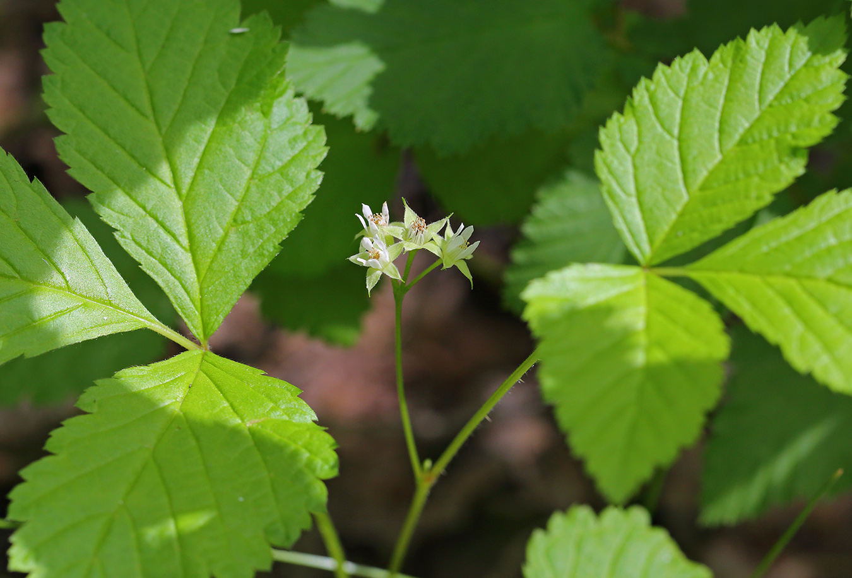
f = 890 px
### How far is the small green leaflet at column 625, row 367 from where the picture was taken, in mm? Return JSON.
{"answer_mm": 159}

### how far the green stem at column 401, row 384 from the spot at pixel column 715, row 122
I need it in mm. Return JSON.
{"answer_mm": 84}

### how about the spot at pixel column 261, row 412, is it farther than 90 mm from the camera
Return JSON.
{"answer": true}

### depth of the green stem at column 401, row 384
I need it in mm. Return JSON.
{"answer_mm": 182}

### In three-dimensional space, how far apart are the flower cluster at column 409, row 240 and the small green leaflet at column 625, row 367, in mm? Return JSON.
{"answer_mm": 54}

